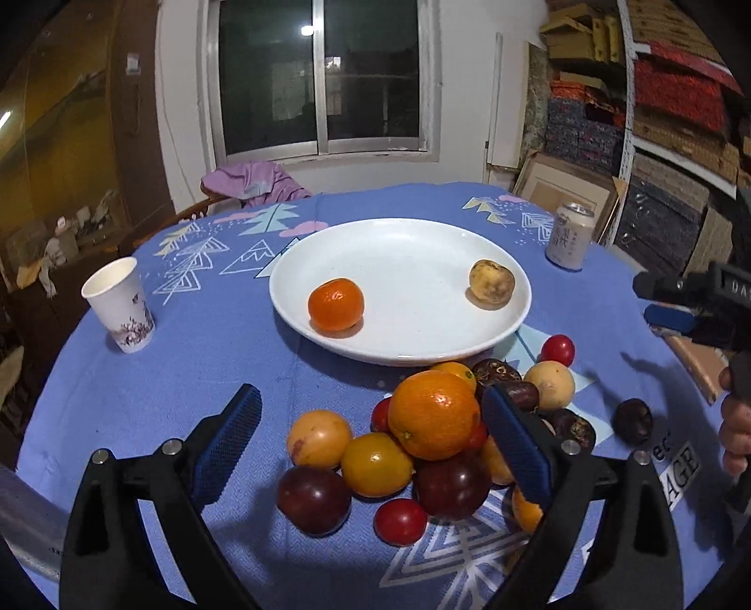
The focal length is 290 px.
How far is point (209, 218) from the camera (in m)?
0.520
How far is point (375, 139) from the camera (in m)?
1.316
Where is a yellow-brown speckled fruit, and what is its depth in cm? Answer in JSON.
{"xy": [492, 282], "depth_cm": 24.5}
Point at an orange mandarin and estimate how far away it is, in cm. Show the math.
Position in the image: (336, 304)
Edge pixels: (308, 312), (364, 300)
Size in pixels = √((364 - 308)² + (312 - 300)²) = 57 px
True size ≈ 4.5 cm
Depth = focal length · true size / size in pixels = 290 · 4.5 / 57 = 22.9 cm
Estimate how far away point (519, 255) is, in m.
0.377
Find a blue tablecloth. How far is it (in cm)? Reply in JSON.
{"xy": [225, 356], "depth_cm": 23.1}
